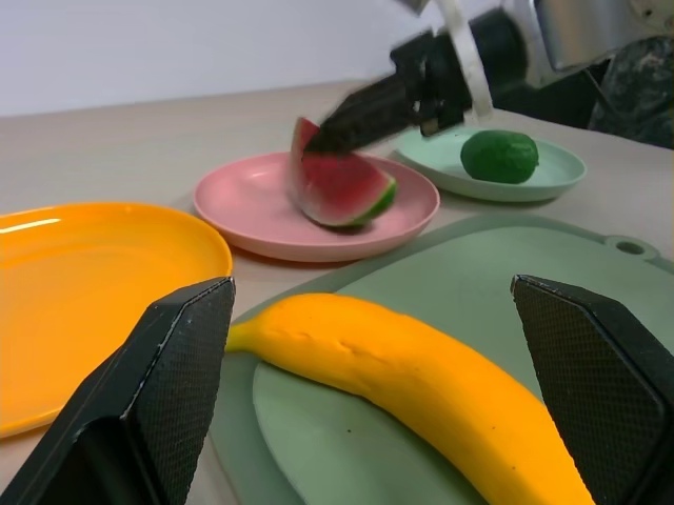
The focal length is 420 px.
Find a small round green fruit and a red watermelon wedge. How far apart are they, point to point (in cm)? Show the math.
Small round green fruit: pixel (500, 155), depth ≈ 38.7 cm
Red watermelon wedge: pixel (337, 188), depth ≈ 30.7 cm
Offset in the image plane ≈ 15.9 cm
Depth offset = 38.7 − 30.7 = 8.0 cm
Distance = √(offset in the image plane² + depth offset²) = √(15.9² + 8.0²) = 17.8 cm
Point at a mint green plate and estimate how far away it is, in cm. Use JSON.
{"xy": [548, 174], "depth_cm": 45.0}
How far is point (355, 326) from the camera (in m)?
0.172
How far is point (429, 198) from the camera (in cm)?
33.5
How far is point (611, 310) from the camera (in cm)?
7.2
